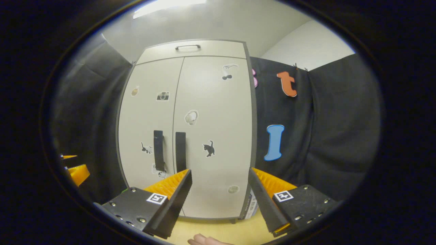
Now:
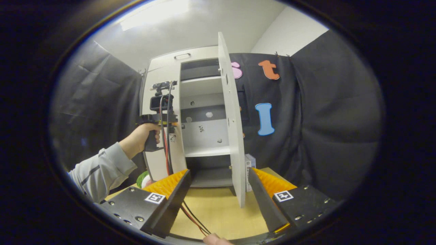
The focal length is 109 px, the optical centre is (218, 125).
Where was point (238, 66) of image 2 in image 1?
[254, 74]
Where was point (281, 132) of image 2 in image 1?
[288, 157]
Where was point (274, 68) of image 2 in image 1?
[292, 83]
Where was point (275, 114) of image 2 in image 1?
[285, 138]
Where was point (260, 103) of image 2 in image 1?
[273, 124]
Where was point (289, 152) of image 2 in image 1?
[289, 177]
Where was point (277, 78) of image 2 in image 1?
[294, 96]
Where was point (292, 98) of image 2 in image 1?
[305, 120]
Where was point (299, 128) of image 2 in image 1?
[305, 153]
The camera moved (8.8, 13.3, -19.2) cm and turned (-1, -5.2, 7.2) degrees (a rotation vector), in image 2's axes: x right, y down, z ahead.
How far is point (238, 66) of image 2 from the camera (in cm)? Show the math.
In image 1: (254, 74)
Lens distortion: too large to triangulate
Depth by eye ≈ 90.2 cm
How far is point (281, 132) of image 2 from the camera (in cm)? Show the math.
In image 1: (288, 157)
Lens distortion: too large to triangulate
Depth by eye ≈ 86.2 cm
